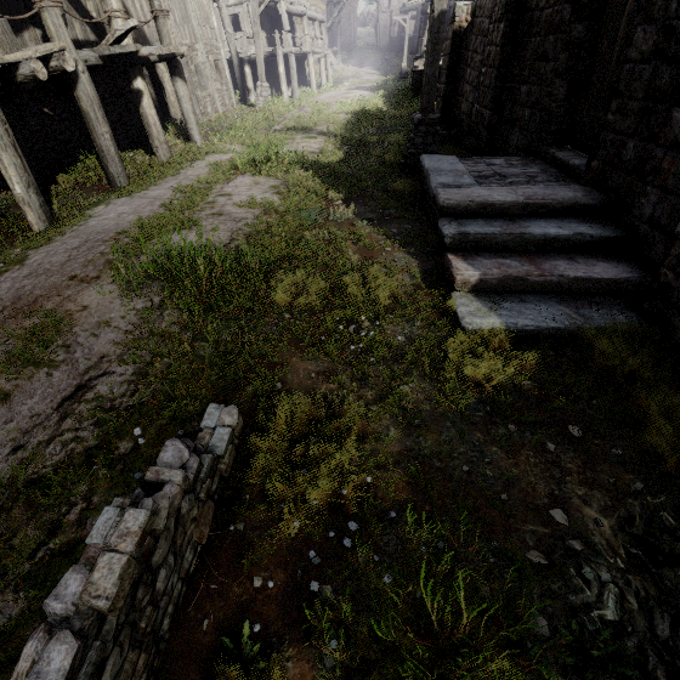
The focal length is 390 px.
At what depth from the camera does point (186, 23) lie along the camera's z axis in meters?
15.8

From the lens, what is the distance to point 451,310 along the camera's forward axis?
4.81 m

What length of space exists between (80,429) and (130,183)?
7529mm

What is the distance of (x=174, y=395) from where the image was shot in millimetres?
3577

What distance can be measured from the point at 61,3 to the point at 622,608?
1181cm

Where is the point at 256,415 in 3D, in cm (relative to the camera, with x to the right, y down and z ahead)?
(-80, 72, 369)

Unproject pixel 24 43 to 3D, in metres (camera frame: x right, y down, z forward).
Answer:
(-7.53, -7.10, 8.75)

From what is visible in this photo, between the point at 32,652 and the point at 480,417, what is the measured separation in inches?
132

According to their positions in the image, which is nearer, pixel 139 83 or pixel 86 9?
pixel 139 83

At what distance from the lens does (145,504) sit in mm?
2069

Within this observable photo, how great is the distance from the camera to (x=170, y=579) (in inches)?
93.5

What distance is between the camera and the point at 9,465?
291 cm

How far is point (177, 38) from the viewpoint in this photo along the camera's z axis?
14895mm

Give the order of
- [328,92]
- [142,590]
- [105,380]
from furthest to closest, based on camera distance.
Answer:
[328,92] > [105,380] > [142,590]

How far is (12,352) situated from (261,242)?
337 cm

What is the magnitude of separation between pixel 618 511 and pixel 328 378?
2.58m

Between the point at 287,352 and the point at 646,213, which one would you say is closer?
the point at 287,352

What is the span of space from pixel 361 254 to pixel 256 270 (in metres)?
1.78

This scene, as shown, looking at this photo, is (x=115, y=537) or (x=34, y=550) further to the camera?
(x=34, y=550)

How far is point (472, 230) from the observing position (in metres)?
5.33

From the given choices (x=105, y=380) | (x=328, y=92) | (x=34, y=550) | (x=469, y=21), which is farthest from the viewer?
(x=328, y=92)

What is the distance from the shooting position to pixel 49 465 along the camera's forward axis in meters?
3.04

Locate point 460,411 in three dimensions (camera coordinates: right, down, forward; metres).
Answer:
(1.13, 0.66, 3.73)
